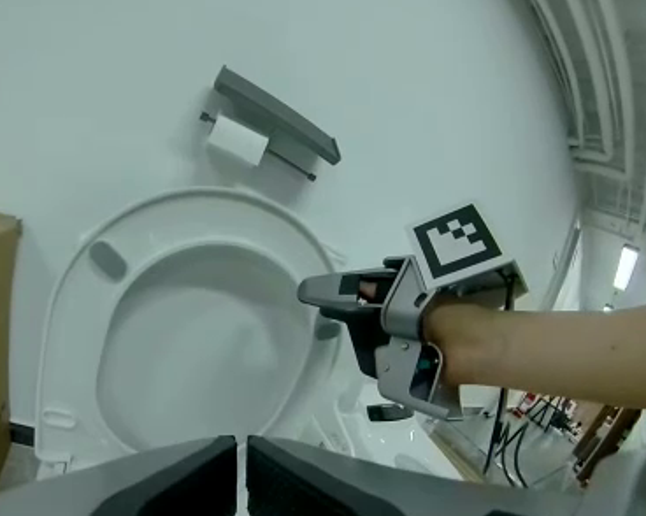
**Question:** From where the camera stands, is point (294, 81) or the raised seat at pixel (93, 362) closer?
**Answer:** The raised seat at pixel (93, 362)

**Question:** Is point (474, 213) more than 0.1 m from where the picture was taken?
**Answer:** Yes

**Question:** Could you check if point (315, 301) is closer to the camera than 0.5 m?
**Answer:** Yes

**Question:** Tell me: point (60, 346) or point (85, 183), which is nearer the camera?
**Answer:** Point (60, 346)

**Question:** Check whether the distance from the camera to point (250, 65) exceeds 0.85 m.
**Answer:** No

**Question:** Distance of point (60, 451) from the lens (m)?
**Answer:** Around 0.167 m

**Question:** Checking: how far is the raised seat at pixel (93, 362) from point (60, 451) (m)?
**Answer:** Around 0.161 m

